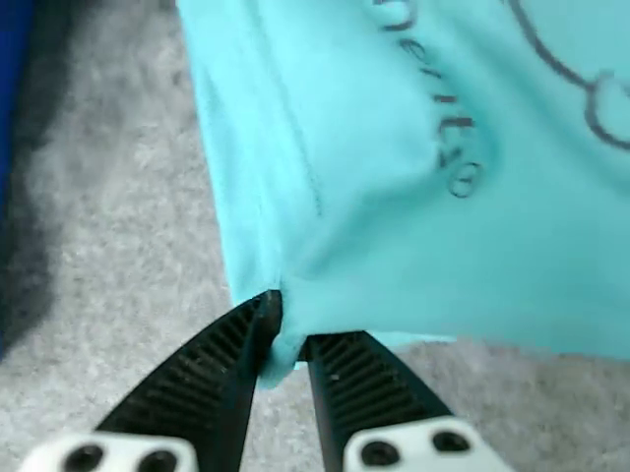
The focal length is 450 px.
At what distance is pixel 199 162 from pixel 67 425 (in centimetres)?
12.1

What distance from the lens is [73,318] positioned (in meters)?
0.169

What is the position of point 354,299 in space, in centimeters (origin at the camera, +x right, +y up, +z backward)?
(1.4, -1.9, -12.4)

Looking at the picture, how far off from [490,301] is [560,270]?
21 mm

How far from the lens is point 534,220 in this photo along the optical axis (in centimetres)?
12.3

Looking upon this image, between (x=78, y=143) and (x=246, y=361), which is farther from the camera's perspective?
(x=78, y=143)

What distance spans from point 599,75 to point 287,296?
0.101 metres

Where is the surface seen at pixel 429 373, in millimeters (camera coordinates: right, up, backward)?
(47, -53, -168)

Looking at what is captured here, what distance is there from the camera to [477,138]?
0.396ft

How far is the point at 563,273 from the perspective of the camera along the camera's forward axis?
0.406 feet

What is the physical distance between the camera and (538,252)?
0.405ft

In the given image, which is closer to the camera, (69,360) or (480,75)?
(480,75)

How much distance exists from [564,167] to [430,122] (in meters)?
0.038

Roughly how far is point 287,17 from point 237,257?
0.220ft

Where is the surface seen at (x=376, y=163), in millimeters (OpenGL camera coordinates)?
(20, 18, -121)

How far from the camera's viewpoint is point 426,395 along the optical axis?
89mm

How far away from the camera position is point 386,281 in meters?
0.125

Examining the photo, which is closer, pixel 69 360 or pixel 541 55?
pixel 541 55

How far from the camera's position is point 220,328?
0.109m

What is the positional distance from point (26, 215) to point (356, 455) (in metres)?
0.145

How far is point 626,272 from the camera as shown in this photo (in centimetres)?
12.1
